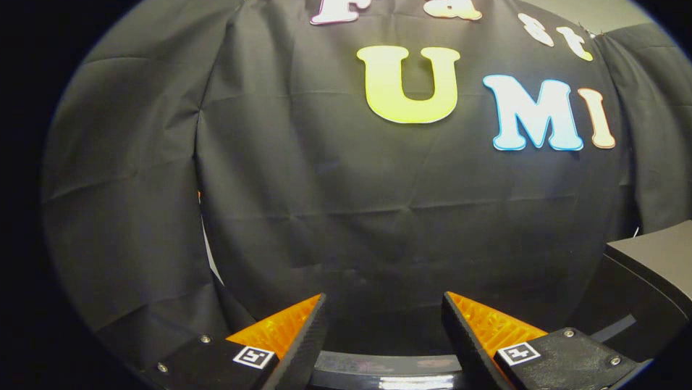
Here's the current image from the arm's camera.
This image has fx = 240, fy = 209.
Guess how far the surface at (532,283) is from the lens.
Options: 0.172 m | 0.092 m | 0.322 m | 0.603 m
0.603 m
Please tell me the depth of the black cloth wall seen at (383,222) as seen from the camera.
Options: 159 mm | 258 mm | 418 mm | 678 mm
678 mm
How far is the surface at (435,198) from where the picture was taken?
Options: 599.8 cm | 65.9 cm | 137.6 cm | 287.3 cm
65.9 cm
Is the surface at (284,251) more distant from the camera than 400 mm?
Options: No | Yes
Yes
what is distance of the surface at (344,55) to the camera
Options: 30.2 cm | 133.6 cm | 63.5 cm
63.5 cm
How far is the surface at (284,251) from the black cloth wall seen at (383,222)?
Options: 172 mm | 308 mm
308 mm
